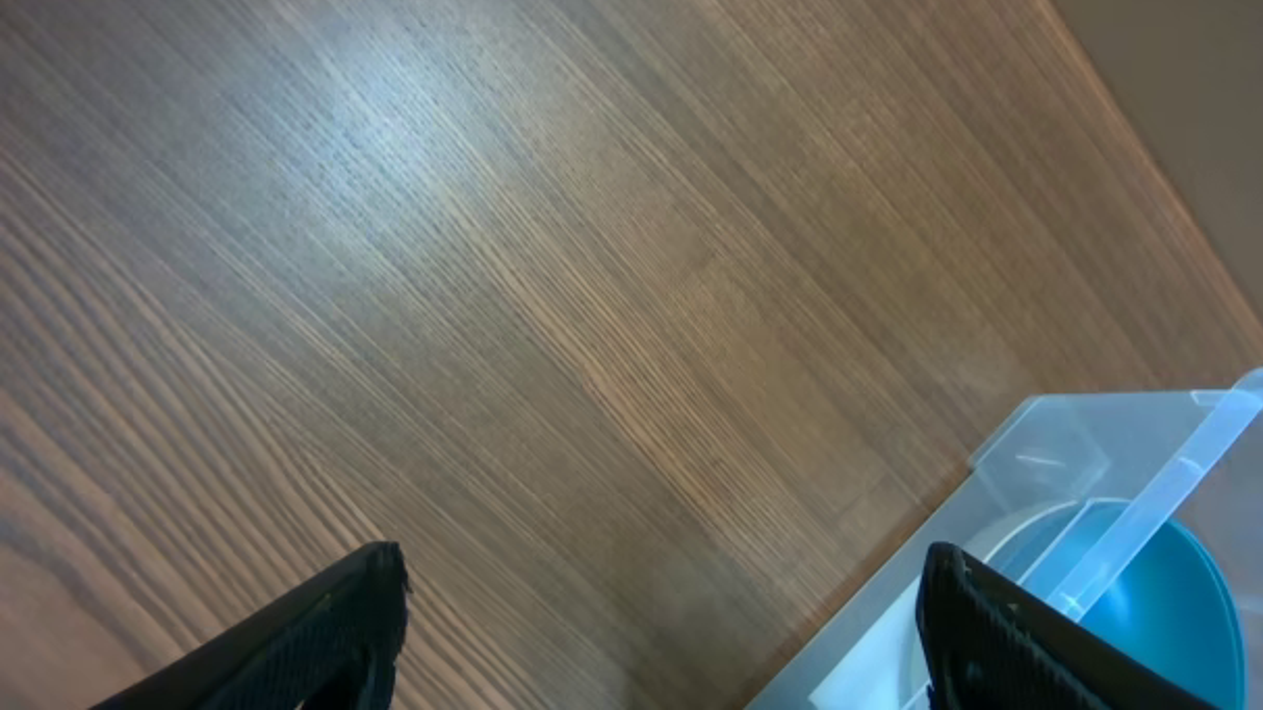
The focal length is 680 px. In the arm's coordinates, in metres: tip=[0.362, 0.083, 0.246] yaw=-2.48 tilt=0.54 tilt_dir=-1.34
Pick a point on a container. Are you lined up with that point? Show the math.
Container: at (1209, 459)
Going straight down, the gripper lands at: (540, 416)
Offset right in the picture ≈ 0.270 m
Offset up in the picture ≈ -0.010 m
Picture right, in the arm's axes = (cos(yaw), sin(yaw)) = (cos(-2.48), sin(-2.48)) = (-0.789, -0.614)
Picture up, in the arm's axes = (-sin(yaw), cos(yaw)) = (0.614, -0.789)
Move = offset right × picture right + offset up × picture up = 0.270 × (-0.789, -0.614) + (-0.010) × (0.614, -0.789) = (-0.219, -0.158) m
Target = tip + move = (0.362, 0.083) + (-0.219, -0.158) = (0.143, -0.075) m
Length of the move = √((-0.219)² + (-0.158)²) = 0.270 m
Lined up (within 0.02 m)? 0.270 ≥ 0.02, so no
